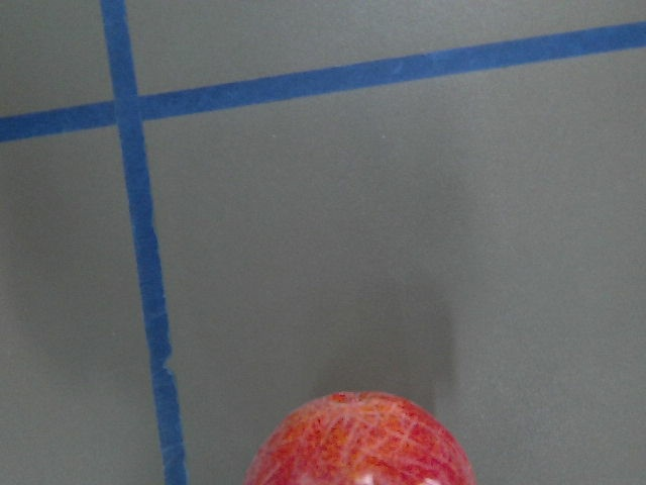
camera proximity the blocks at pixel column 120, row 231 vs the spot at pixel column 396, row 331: not visible
